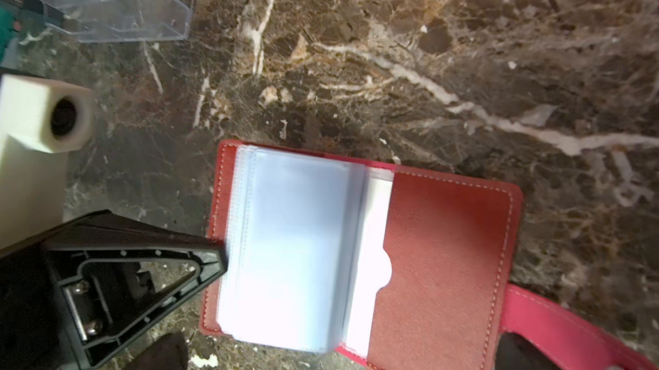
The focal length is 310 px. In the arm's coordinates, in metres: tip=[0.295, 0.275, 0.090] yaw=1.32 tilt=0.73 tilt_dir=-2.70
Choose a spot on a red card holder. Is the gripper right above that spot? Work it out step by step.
Red card holder: pixel (441, 269)
Going straight down, the gripper lands at: (408, 288)
Offset right in the picture ≈ 0.016 m
Offset up in the picture ≈ 0.010 m
Picture right, in the arm's axes = (cos(yaw), sin(yaw)) = (cos(1.32), sin(1.32)) = (0.248, 0.969)
Picture up, in the arm's axes = (-sin(yaw), cos(yaw)) = (-0.969, 0.248)
Move = offset right · picture right + offset up · picture up = 0.016 · (0.248, 0.969) + 0.010 · (-0.969, 0.248) = (-0.006, 0.018) m
Goal = tip + move = (0.295, 0.275) + (-0.006, 0.018) = (0.289, 0.293) m
Length of the move = √((-0.006)² + 0.018²) = 0.019 m
Lined up (within 0.02 m)? 0.019 < 0.02, so yes
